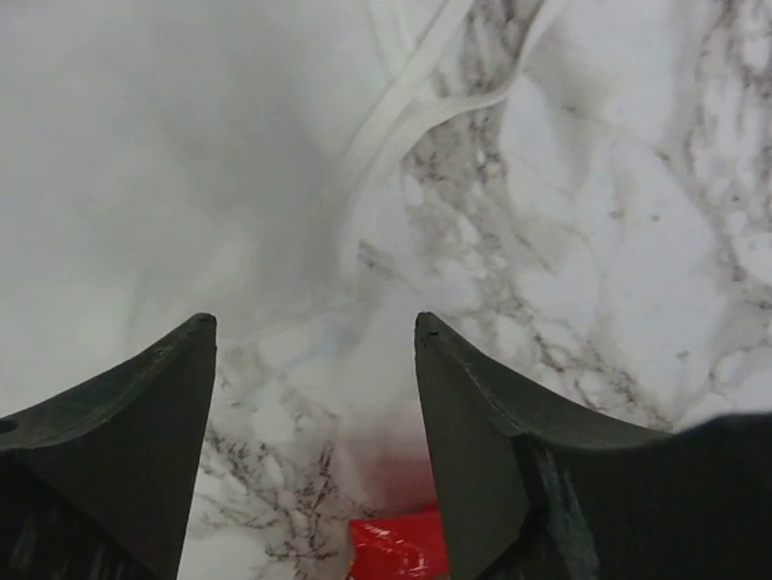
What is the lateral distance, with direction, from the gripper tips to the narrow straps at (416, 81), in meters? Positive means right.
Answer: +0.03
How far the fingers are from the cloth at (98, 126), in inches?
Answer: 4
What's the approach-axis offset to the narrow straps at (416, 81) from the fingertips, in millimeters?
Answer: 83
